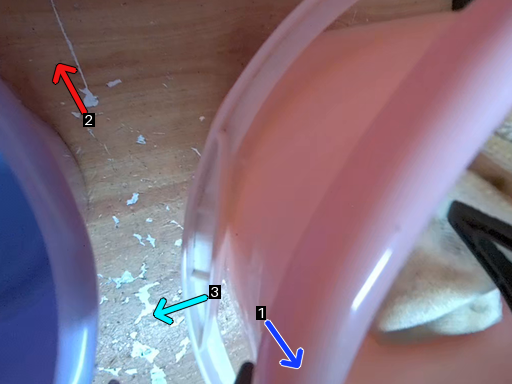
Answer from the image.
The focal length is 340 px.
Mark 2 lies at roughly 253 mm from the camera.
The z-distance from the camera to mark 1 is 62 mm.
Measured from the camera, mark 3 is 298 mm away.
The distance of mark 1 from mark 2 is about 267 mm.
